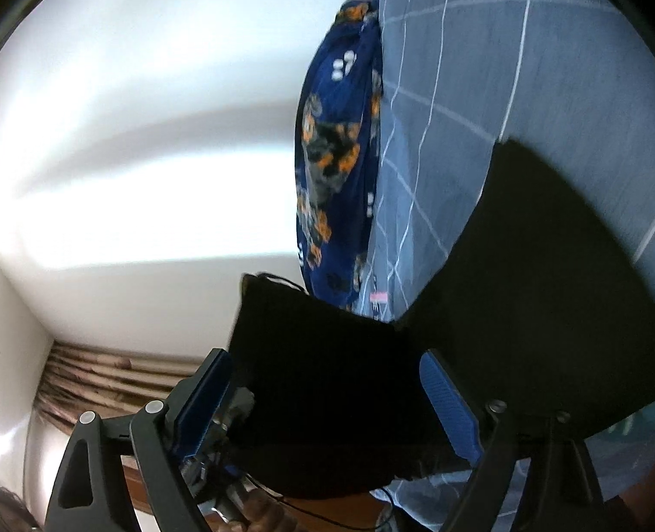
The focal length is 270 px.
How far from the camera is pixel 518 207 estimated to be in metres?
0.125

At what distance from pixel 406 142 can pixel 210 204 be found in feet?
1.989

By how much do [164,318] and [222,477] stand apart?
1124 millimetres

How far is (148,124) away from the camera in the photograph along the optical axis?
0.523m

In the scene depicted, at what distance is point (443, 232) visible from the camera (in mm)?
253

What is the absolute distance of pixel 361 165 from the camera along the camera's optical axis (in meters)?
0.470

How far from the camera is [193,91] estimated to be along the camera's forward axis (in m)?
0.491

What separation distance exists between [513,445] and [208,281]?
3.346 ft

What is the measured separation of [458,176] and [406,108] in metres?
0.163

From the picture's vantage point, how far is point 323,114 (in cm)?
45.0

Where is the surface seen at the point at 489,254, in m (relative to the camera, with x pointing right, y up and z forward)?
(0.111, 0.009, 0.158)

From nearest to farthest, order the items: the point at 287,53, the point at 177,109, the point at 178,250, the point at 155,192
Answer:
the point at 287,53 → the point at 177,109 → the point at 155,192 → the point at 178,250

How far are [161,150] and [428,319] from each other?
75.8 centimetres

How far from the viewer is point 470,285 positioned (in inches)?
7.16

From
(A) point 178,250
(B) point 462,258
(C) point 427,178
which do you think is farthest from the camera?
(A) point 178,250

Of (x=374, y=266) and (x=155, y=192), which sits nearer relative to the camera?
(x=374, y=266)

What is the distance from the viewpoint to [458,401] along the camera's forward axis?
0.251 ft

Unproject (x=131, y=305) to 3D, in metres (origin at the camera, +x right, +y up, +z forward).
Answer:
(-0.928, -0.178, 0.998)

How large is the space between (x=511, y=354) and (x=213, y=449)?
227 millimetres

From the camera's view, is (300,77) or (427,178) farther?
(300,77)

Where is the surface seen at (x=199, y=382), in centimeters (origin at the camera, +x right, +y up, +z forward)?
(-4.8, -4.3, 8.3)

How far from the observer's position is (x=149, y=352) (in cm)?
127.3

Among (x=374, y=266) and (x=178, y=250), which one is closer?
(x=374, y=266)
